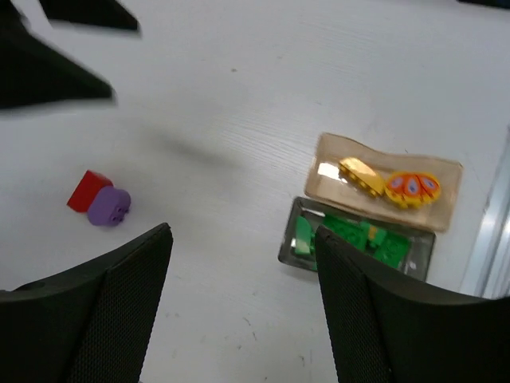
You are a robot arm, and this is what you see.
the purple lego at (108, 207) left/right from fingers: 21.2 centimeters to the left
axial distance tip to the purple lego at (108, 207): 19.5 centimeters
